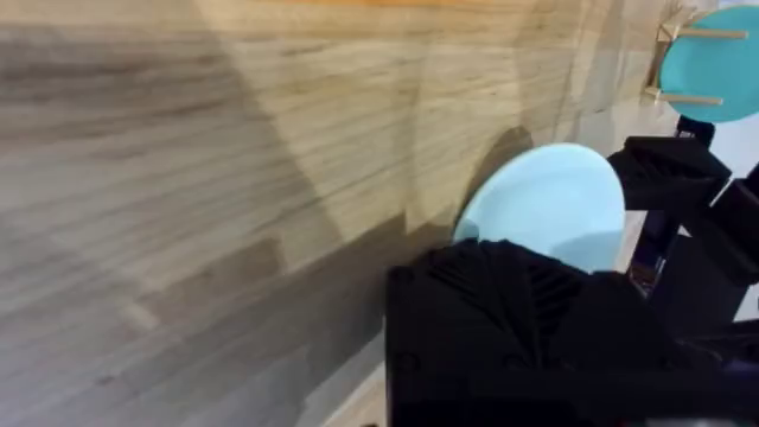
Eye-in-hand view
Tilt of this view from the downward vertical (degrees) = 56
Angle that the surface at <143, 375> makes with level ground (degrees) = 0
